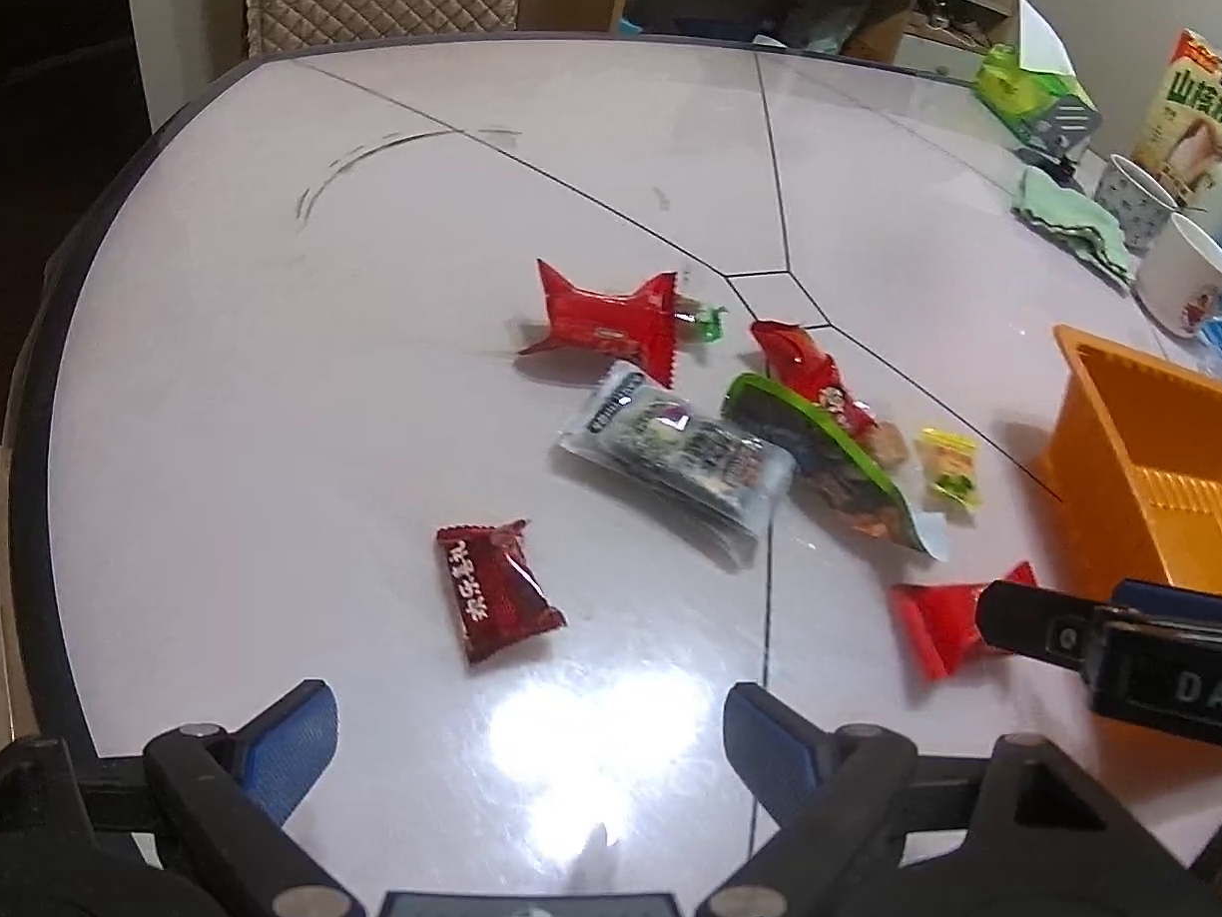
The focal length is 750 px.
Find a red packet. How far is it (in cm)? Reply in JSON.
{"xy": [502, 606], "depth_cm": 24.4}
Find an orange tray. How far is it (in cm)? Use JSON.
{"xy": [1151, 440], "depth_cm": 33.2}
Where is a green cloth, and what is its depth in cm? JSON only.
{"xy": [1062, 215], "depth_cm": 48.3}
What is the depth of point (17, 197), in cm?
151.3
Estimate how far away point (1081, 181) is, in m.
0.60
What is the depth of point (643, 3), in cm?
121.8
